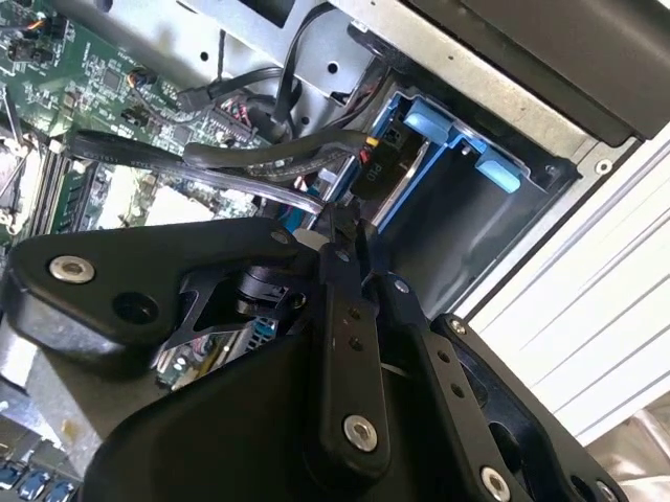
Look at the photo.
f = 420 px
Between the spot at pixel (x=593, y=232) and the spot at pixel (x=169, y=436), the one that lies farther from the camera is the spot at pixel (x=593, y=232).
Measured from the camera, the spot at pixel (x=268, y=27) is 19.1 cm away.
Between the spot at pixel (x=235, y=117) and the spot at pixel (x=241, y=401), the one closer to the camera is the spot at pixel (x=241, y=401).
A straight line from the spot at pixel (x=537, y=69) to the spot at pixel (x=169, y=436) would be 13.3 cm long.
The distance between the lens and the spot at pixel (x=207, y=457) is 5.8 cm.
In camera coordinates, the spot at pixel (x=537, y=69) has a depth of 12.3 cm.
